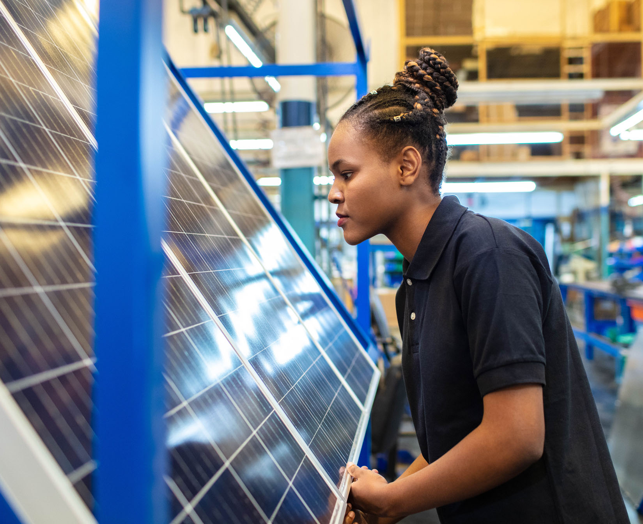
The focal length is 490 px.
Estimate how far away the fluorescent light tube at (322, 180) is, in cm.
441.4
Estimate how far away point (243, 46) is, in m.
3.96
